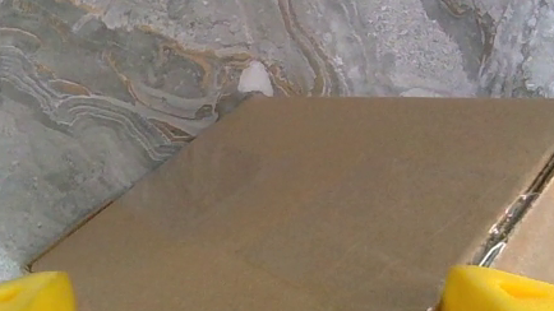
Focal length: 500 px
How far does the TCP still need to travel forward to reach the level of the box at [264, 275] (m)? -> Around 0.023 metres to go.
